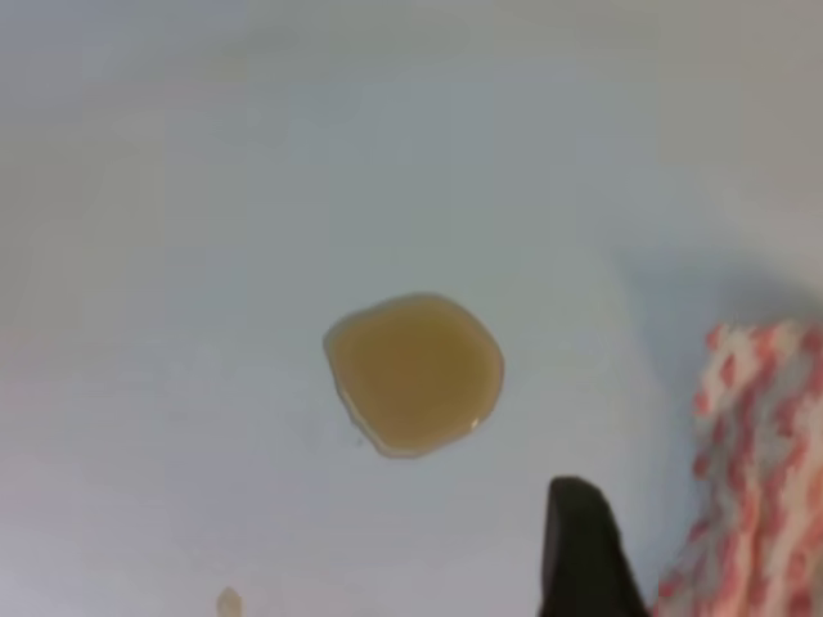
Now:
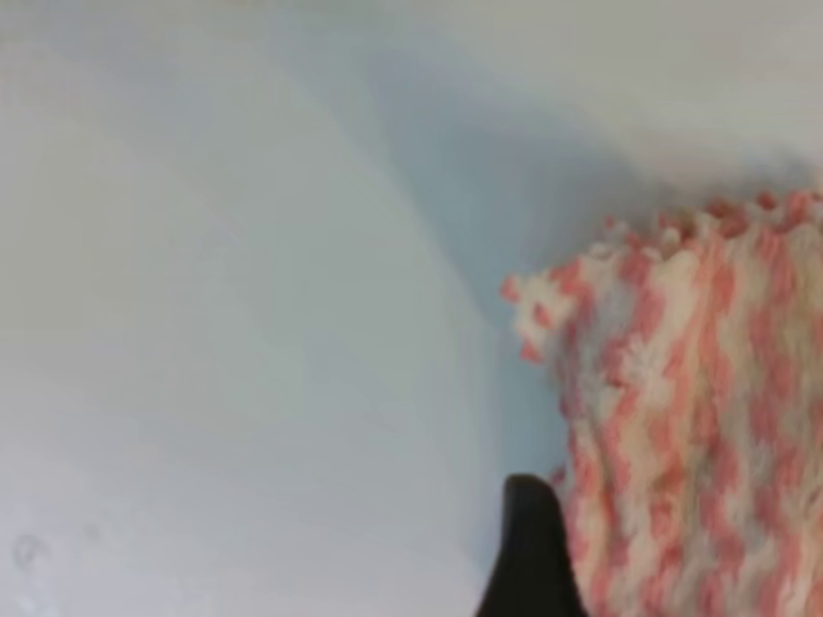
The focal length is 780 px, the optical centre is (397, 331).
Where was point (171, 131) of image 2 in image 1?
[600, 102]
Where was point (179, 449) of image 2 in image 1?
[535, 354]
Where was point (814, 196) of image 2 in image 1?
out of view
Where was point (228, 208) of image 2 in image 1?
[632, 166]
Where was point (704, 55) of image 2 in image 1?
out of view
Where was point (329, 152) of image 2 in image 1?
[732, 138]
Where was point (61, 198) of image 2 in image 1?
[490, 136]
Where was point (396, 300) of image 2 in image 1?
[767, 262]
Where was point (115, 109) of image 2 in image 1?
[557, 79]
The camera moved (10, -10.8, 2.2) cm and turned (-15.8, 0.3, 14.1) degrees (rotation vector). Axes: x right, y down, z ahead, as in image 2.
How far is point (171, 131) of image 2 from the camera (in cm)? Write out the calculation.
In image 1: (600, 102)
Lens distortion: small
Without the rotation = (600, 102) rotated by (15.8, -0.3, -14.1) degrees = (525, -208)
Shift in x = 525 − 171 = 354 px
Pixels from centre = 525 − 397 = 128 px
Depth = (focal length × move right − pixels from centre × move ahead) / shift = (780 × 10 − 128 × 2.2) / 354 = (7800 − 281.6) / 354 = 7518.4 / 354 = 21.2 cm
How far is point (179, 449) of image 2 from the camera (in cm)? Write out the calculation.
In image 1: (535, 354)
Lens distortion: small
Without the rotation = (535, 354) rotated by (15.8, -0.3, -14.1) degrees = (510, 101)
Shift in y = 101 − 449 = -348 px
Pixels from centre = 101 − 331 = -230 px
Depth = (focal length × move down − pixels from centre × move ahead) / shift = (780 × (-10.8) − (-230) × 2.2) / (-348) = (-8424 − (-506)) / (-348) = -7918 / (-348) = 22.8 cm
